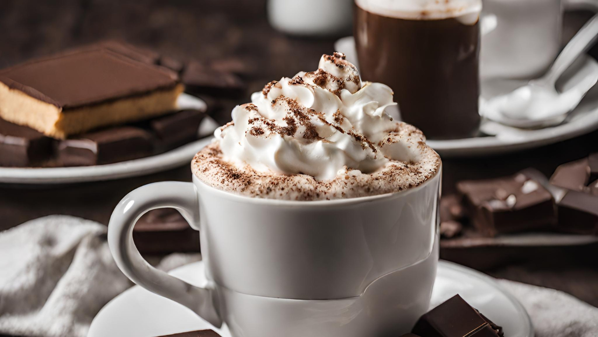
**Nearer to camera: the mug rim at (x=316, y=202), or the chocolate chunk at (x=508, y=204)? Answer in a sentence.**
Comparing the mug rim at (x=316, y=202) and the chocolate chunk at (x=508, y=204), the smaller distance from the camera belongs to the mug rim.

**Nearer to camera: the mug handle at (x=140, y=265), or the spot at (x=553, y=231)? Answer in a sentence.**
Comparing the mug handle at (x=140, y=265) and the spot at (x=553, y=231), the smaller distance from the camera belongs to the mug handle at (x=140, y=265).

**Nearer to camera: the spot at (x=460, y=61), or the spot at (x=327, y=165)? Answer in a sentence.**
Comparing the spot at (x=460, y=61) and the spot at (x=327, y=165), the smaller distance from the camera belongs to the spot at (x=327, y=165).

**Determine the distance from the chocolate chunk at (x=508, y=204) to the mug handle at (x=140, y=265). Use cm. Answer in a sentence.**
The distance of the chocolate chunk at (x=508, y=204) from the mug handle at (x=140, y=265) is about 18.0 centimetres.

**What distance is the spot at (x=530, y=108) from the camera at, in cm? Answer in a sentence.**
Relative to the camera, the spot at (x=530, y=108) sits at a depth of 58.6 centimetres.

